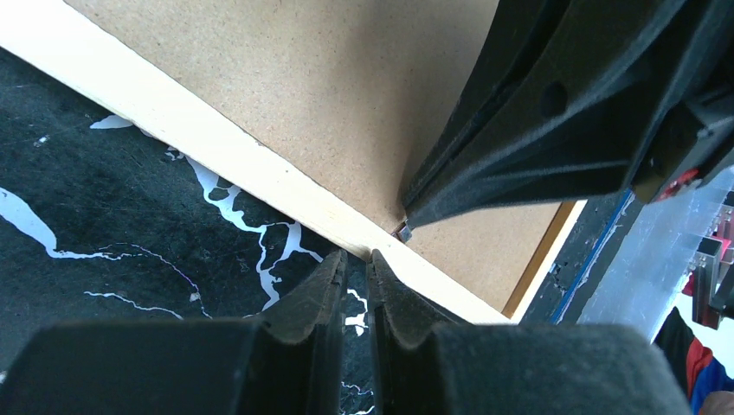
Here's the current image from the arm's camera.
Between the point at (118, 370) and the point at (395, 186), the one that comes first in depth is the point at (118, 370).
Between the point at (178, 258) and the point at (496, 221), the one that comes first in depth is the point at (178, 258).
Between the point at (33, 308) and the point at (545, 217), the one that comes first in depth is the point at (33, 308).
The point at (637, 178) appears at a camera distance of 125 millimetres.
